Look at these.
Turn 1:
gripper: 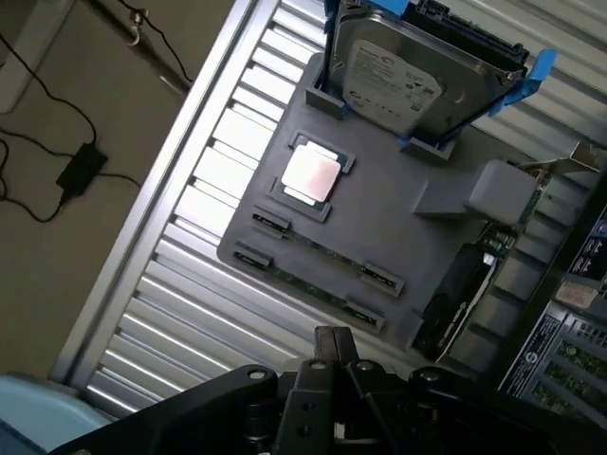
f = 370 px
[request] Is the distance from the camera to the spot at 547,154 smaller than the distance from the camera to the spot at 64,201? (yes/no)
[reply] yes
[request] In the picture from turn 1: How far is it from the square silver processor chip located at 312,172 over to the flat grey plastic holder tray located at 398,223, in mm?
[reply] approximately 89 mm
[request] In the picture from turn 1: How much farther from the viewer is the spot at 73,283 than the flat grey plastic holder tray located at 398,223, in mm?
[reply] approximately 890 mm
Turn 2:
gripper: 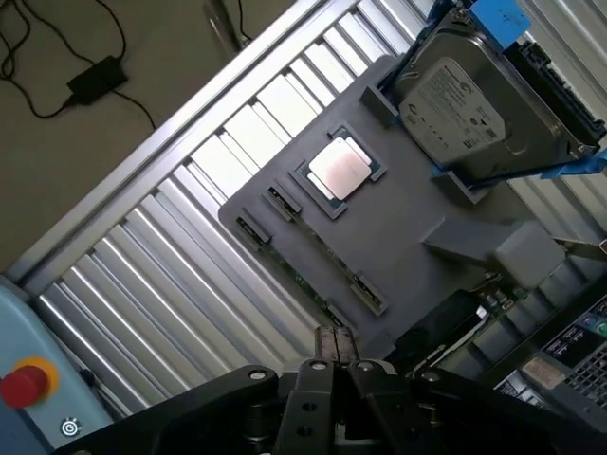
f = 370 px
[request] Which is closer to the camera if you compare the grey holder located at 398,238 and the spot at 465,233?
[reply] the spot at 465,233
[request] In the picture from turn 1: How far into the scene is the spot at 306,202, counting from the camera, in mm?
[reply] approximately 325 mm
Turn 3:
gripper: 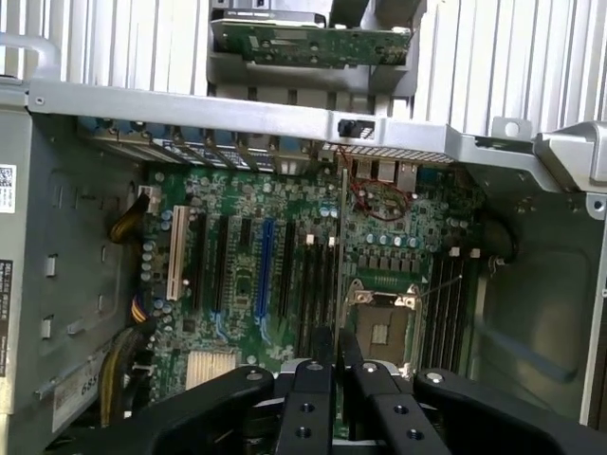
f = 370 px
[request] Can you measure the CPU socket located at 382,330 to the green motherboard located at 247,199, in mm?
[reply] approximately 181 mm
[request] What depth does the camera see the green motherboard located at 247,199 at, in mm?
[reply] approximately 351 mm
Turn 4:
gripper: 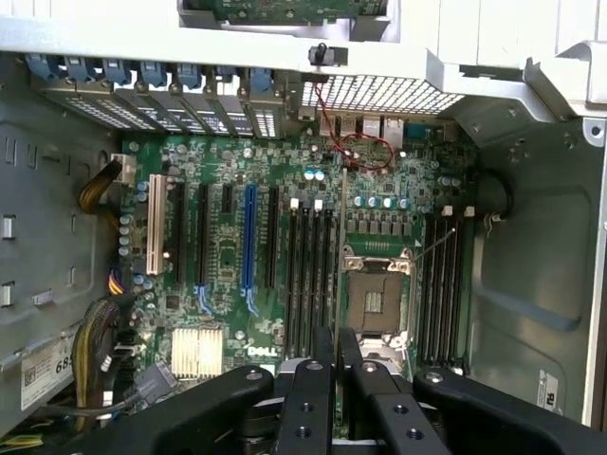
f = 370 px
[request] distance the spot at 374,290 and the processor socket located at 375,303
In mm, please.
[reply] approximately 12 mm
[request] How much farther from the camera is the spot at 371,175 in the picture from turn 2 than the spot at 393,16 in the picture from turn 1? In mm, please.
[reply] 139 mm
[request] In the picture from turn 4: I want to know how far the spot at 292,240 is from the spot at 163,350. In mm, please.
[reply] approximately 154 mm
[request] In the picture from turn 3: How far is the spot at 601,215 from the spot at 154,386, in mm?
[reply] approximately 378 mm
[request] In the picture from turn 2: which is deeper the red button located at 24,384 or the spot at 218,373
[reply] the spot at 218,373
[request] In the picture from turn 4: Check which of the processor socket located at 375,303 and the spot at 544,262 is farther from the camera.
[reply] the processor socket located at 375,303
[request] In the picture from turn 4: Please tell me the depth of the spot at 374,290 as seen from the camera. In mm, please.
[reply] approximately 343 mm
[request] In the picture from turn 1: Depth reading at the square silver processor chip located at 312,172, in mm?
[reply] approximately 320 mm
